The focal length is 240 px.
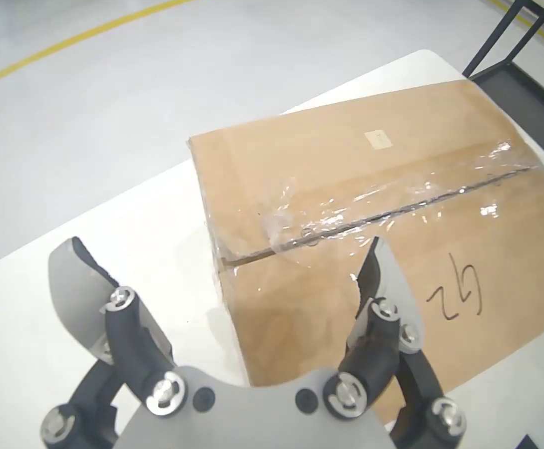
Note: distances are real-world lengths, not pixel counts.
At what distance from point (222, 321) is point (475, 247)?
26.4 cm

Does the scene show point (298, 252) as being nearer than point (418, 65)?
Yes

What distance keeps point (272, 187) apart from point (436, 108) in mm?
188

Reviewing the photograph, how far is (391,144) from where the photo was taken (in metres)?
0.211

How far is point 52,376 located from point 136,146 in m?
1.101

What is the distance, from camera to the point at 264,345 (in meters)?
0.141

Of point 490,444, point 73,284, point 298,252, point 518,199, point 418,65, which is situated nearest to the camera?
point 73,284

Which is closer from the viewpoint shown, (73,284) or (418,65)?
(73,284)

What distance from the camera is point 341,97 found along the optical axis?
0.455m

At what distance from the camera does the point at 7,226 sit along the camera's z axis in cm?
92.3

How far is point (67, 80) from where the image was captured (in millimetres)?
1271

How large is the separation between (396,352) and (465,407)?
1.153ft

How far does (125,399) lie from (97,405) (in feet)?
0.882

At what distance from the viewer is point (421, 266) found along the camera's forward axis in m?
0.170

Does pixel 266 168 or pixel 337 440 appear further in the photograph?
pixel 266 168

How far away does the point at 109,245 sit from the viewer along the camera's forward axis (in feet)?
1.037

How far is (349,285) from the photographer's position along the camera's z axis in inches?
6.34

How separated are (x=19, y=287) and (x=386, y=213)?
0.445 m

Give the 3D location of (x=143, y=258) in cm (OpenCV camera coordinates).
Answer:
(-17.7, 4.7, 31.6)

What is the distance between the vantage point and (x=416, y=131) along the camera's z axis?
0.721 ft

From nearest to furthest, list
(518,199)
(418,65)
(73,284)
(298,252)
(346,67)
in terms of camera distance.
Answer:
(73,284)
(298,252)
(518,199)
(418,65)
(346,67)

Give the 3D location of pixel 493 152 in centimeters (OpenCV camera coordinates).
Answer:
(19.9, -6.5, 21.7)

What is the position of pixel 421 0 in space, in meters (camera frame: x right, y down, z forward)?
(1.151, -1.718, 1.783)
